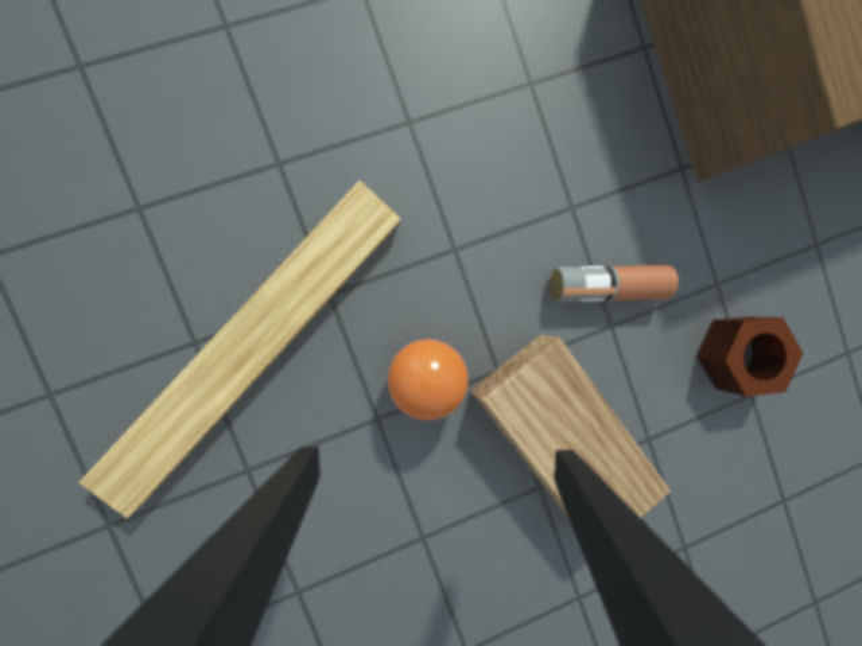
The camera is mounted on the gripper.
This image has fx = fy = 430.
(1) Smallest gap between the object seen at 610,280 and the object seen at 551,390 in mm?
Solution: 15 mm
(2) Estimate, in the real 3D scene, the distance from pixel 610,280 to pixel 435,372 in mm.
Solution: 82 mm
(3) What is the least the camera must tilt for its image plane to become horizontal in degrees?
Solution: 8 deg
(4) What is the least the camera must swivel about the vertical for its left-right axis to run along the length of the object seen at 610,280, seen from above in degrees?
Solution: 1 deg
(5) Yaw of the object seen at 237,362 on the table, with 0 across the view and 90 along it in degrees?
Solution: 48 deg
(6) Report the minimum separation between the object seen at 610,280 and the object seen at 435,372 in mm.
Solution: 48 mm
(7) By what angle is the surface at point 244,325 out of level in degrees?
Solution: 0 deg
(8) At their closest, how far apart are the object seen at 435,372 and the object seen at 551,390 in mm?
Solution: 6 mm
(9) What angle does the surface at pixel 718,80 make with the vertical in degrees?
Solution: 0 deg
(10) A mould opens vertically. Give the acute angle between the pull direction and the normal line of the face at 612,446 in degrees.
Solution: 0 deg
